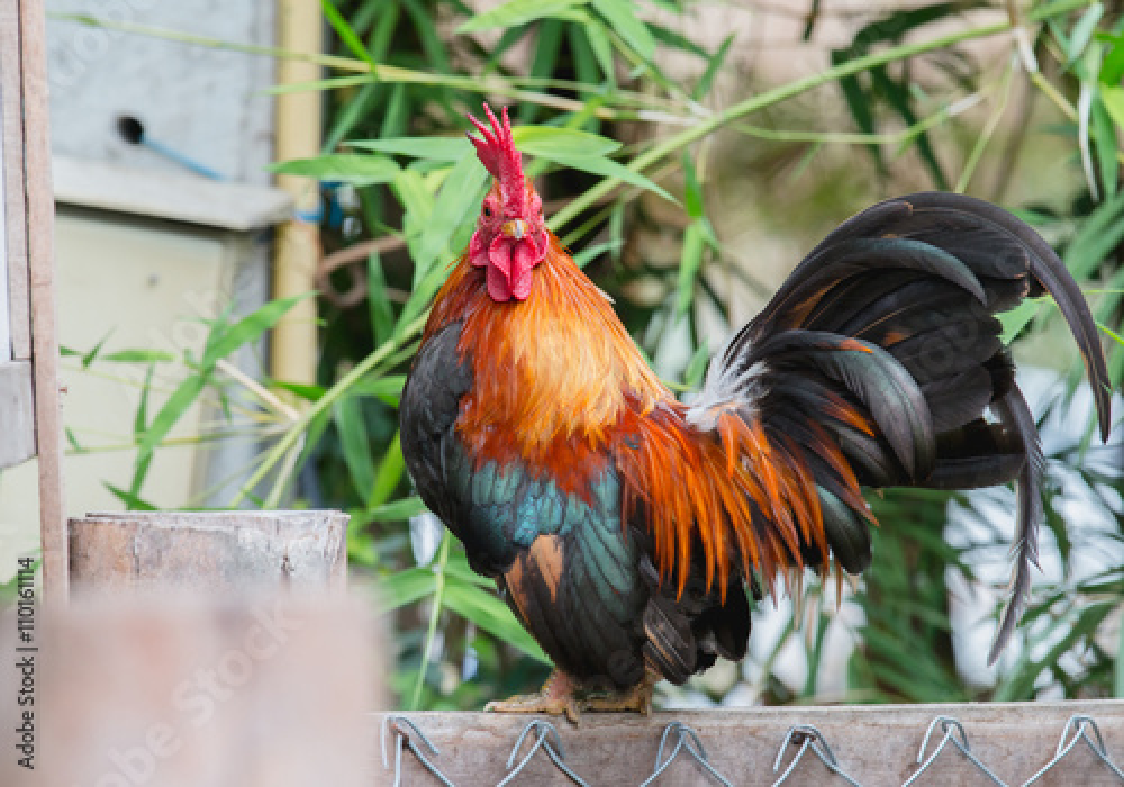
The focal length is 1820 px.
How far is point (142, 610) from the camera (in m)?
0.773
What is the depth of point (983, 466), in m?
1.068
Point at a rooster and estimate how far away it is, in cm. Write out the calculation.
Pixel: (731, 457)
Opposite edges: (428, 504), (1095, 329)
Span in pixels = sqrt((1095 - 428)**2 + (504 - 329)**2) = 690 px
Real span ~ 42.6 cm
Depth = focal length * real span / span in pixels = 1820 * 42.6 / 690 = 112.4 cm
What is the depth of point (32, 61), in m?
0.774
